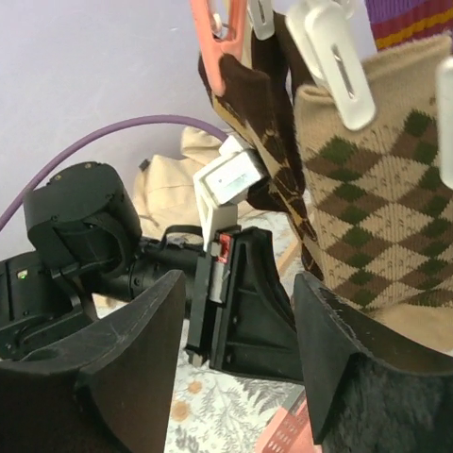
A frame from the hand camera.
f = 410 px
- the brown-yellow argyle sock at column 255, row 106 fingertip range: 118mm
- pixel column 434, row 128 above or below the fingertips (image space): Above
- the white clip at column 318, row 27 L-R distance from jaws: Right by 29mm
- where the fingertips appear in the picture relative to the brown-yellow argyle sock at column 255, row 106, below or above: Below
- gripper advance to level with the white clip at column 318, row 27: 70mm
